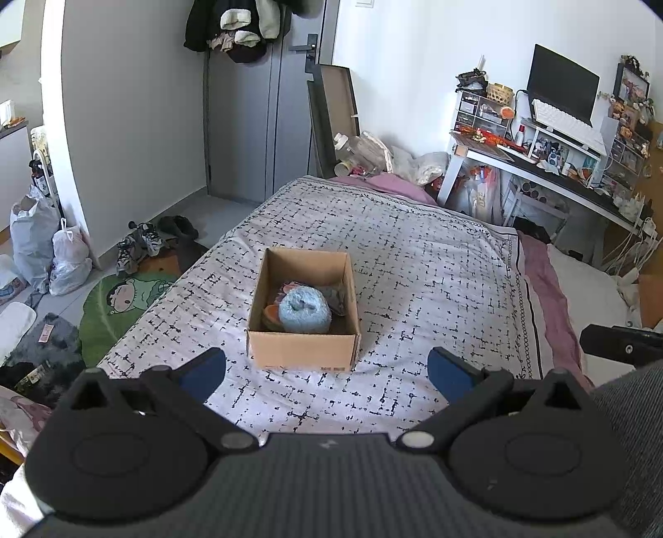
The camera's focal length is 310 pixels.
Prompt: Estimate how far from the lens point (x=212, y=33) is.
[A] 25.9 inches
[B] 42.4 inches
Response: B

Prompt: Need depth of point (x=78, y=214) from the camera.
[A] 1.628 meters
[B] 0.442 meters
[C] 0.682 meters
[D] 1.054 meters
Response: D

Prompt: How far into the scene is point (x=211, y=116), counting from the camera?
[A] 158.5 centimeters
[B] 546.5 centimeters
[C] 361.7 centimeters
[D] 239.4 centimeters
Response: A

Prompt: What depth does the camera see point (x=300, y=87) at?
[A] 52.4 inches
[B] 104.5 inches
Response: A

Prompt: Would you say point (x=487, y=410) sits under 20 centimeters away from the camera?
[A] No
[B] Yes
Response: B

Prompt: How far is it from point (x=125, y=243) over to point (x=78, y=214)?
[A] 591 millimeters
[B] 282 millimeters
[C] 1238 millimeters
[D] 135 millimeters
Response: B

